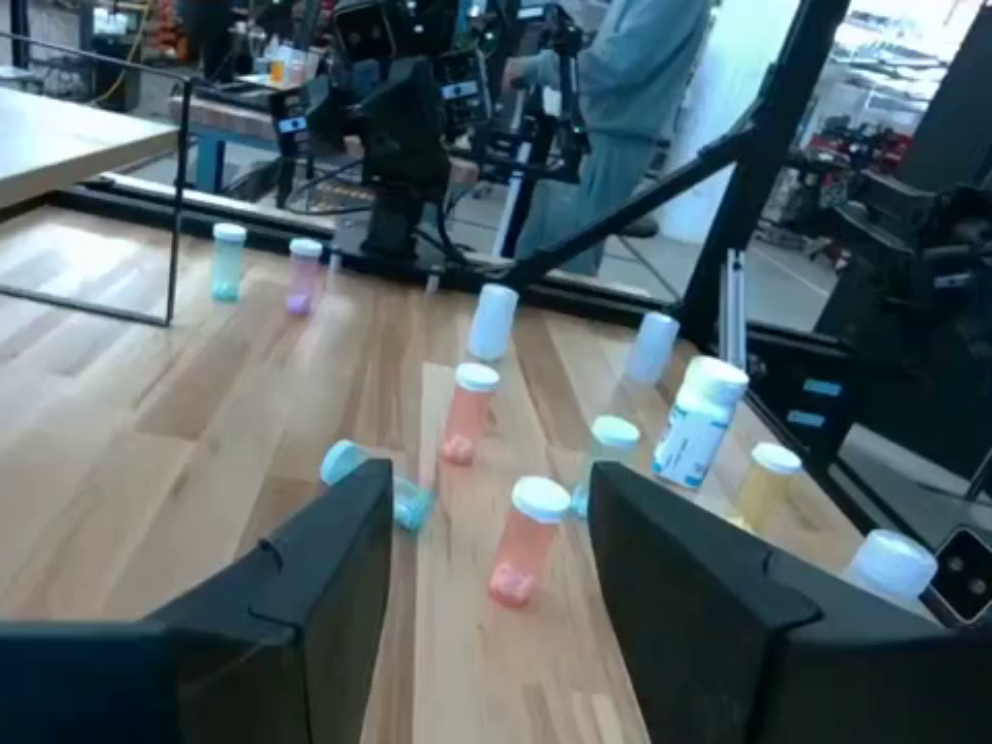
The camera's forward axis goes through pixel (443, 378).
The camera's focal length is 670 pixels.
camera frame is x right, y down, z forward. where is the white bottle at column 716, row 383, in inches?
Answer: 7.2, 0.1, 17.6
